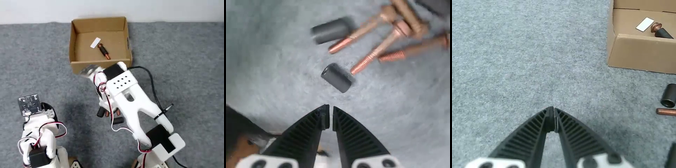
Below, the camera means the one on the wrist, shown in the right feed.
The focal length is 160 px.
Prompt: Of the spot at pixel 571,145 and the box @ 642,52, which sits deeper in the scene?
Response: the box @ 642,52

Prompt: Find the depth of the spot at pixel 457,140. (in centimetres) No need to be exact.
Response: about 21 cm

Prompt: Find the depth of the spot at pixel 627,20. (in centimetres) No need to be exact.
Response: about 34 cm

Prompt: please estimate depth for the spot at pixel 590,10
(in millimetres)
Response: about 372 mm

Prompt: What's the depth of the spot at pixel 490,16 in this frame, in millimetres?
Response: about 364 mm

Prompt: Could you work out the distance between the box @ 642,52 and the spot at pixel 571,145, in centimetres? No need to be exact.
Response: about 21 cm

